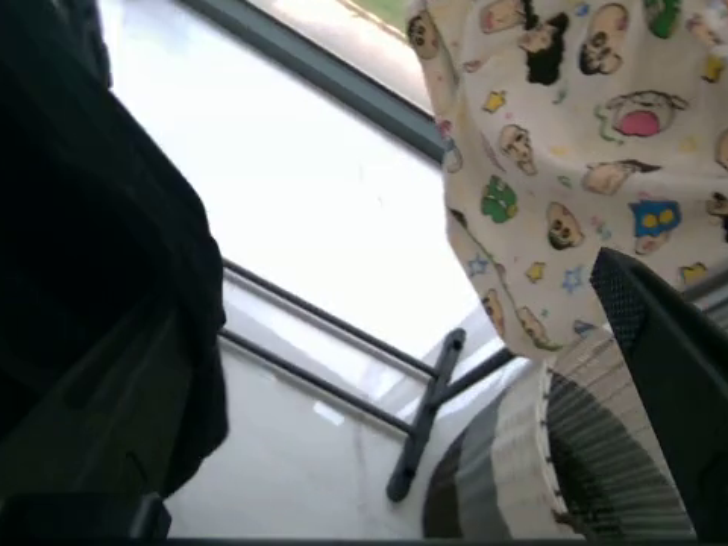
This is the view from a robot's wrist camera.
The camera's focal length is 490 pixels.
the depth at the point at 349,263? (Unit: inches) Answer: 43.1 inches
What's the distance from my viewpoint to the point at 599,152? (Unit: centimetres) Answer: 38.9 centimetres
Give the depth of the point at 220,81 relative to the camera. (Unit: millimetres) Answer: 1232 millimetres
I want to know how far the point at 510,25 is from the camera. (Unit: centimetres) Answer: 44.4 centimetres
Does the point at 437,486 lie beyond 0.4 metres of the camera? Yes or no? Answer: yes
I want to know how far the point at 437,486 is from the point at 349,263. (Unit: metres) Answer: 0.490 metres
